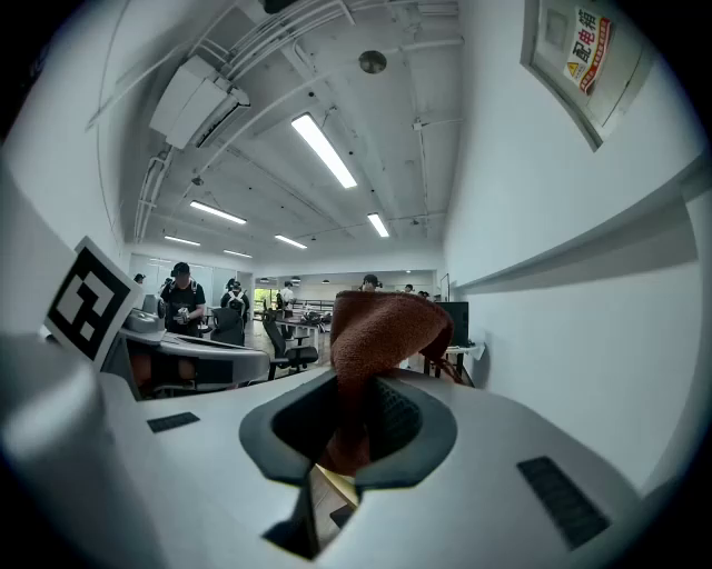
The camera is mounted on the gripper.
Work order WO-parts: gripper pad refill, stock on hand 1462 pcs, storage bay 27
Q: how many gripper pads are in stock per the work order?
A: 1462 pcs
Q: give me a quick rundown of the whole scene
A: Dark gripper jaws in the foreground hold a brown cloth, and there's a black-and-white square marker on the left. Behind them are desks, office chairs and several people, some in dark caps. The ceiling has strip lights and exposed pipes, and there's a sign with Chinese text at the upper right.
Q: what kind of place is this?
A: It's a large white indoor workspace with desks, office chairs and exposed ceiling pipes.
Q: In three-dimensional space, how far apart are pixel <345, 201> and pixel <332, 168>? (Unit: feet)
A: about 5.6ft
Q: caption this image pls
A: A fisheye view of a gripper holding a brown cloth, with people and desks in the room behind it.
